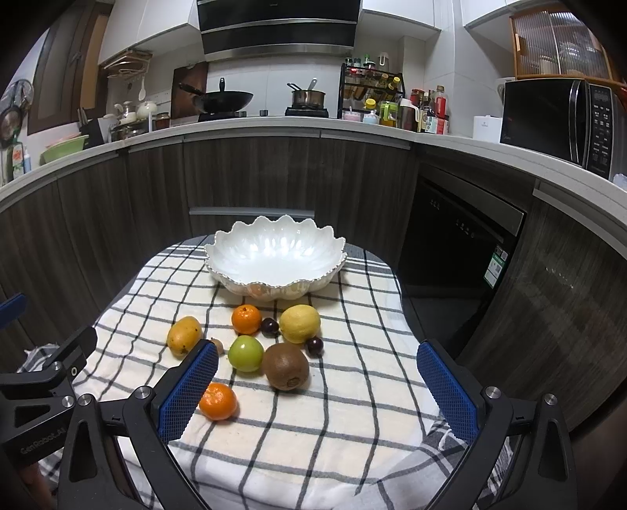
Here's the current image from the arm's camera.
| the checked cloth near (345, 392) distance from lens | 28.1 centimetres |
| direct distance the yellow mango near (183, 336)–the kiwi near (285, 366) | 15.6 centimetres |
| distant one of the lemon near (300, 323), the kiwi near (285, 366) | the lemon |
